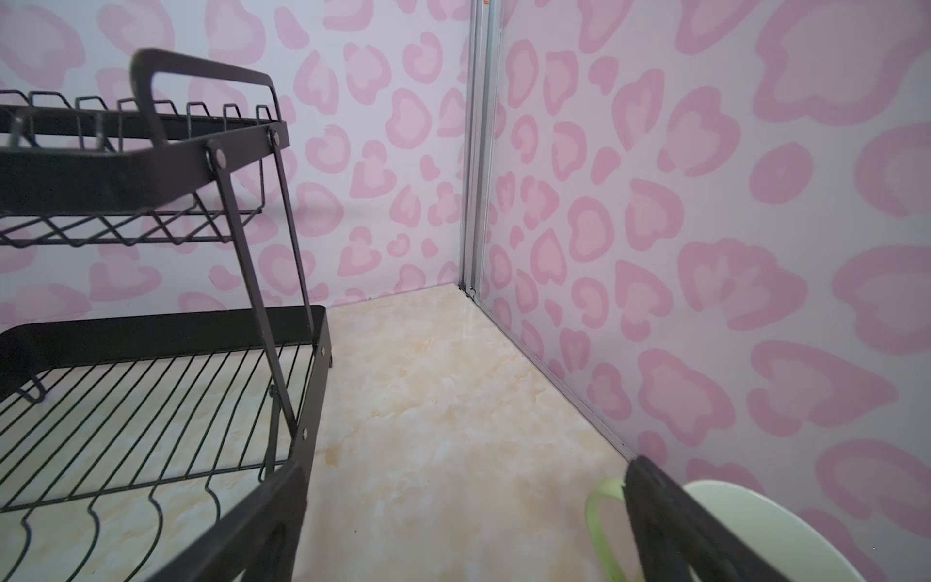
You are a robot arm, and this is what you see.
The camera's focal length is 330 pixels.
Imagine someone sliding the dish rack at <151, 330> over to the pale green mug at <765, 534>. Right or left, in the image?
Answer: right
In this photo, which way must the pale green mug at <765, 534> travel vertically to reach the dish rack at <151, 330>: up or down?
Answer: up
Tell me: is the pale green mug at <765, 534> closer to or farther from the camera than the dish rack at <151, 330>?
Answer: closer
